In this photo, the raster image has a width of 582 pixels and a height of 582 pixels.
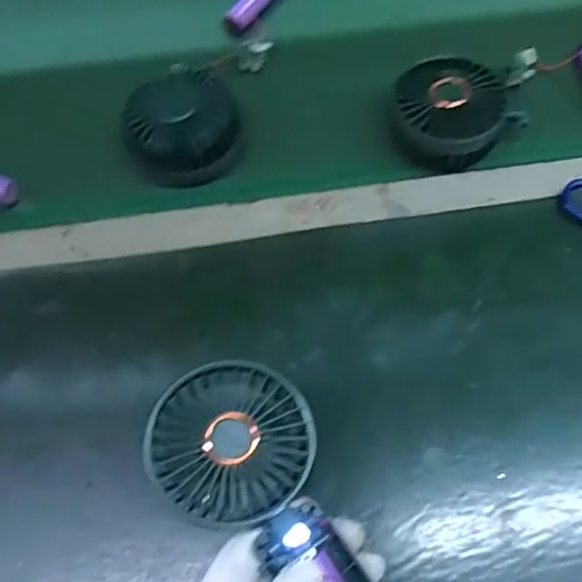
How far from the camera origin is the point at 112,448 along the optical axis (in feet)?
1.372

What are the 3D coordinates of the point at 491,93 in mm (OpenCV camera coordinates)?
(149, -146, 469)

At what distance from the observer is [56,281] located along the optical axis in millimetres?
471

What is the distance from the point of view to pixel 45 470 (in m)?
0.415

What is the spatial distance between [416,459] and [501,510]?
2.35 inches

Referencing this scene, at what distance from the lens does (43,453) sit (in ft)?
1.378

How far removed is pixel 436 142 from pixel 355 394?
0.194 m

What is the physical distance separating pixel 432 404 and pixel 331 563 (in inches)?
4.88

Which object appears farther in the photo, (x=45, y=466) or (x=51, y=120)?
(x=51, y=120)

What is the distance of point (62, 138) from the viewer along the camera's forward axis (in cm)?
65.9

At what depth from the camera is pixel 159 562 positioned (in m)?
0.383

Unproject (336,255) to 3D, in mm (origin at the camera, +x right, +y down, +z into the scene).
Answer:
(33, -24, 450)

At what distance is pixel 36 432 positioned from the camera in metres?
0.426

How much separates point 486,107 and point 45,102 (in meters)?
0.423

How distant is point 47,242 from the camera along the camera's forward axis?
489mm

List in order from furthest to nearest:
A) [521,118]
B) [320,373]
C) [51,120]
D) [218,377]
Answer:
1. [51,120]
2. [521,118]
3. [320,373]
4. [218,377]

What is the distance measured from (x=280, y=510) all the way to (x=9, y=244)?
292mm

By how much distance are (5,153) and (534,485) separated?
21.69 inches

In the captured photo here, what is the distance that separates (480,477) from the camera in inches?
15.03

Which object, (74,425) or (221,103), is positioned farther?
(221,103)

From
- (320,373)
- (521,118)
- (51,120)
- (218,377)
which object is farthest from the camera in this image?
(51,120)

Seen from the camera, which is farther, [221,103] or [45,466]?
[221,103]

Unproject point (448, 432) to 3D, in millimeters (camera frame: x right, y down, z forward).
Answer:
(101, 91, 396)
